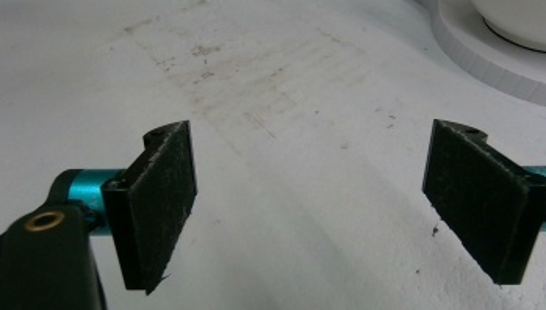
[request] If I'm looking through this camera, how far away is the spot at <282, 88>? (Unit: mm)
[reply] 226 mm
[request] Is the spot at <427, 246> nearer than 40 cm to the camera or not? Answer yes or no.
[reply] Yes
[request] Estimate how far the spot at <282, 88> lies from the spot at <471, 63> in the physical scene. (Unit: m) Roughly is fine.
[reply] 0.13 m
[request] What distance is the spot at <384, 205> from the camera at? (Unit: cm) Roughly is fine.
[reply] 17 cm
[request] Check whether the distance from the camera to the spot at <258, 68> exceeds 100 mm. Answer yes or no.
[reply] Yes
